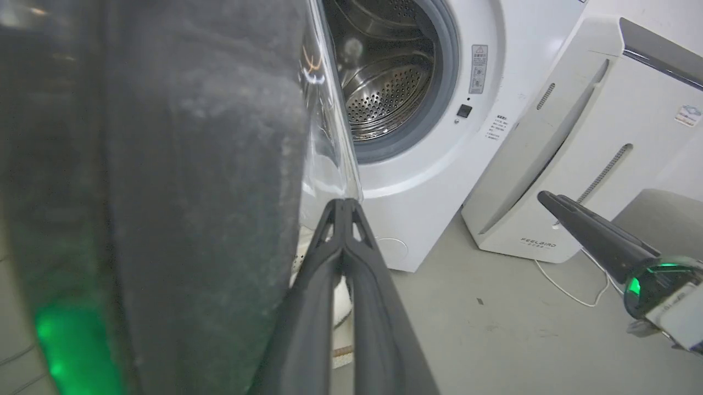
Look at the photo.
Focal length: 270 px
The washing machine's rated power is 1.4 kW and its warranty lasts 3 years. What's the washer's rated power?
1.4 kW
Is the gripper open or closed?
Closed
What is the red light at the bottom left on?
The light there is green, not red, and it's on the large dark grey object at the left.
Please report the distance between the lens and the white appliance at pixel <576, 165>.
72.5 cm
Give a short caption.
Robot gripper near a washing machine
How far is the white appliance at pixel <576, 165> away from the point at <536, 265>?
44.6 cm
Range to the point at <589, 241>?
22.5 cm
